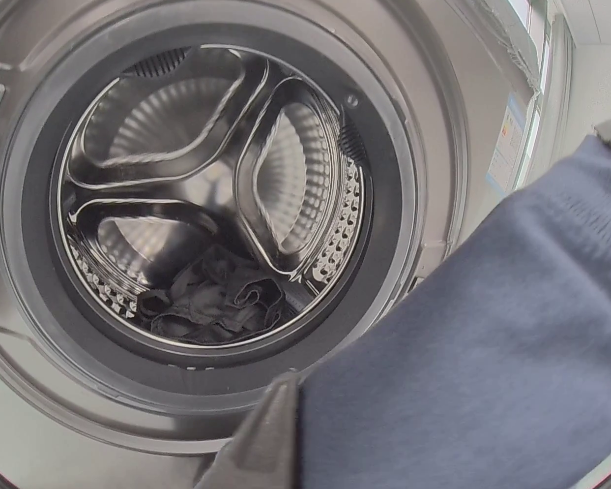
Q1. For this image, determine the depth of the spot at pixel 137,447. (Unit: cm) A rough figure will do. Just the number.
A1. 18

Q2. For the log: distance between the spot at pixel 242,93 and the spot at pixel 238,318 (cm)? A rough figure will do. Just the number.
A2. 35

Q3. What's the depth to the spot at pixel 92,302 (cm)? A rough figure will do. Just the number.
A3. 19

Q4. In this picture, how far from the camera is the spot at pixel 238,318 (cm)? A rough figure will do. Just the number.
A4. 31

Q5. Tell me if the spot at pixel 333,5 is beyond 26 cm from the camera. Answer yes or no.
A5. No.

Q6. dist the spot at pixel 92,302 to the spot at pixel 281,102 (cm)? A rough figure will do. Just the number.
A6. 41

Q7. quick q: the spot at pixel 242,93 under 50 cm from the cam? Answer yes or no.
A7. Yes.

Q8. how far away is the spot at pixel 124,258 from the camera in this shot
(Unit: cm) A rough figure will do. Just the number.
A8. 39

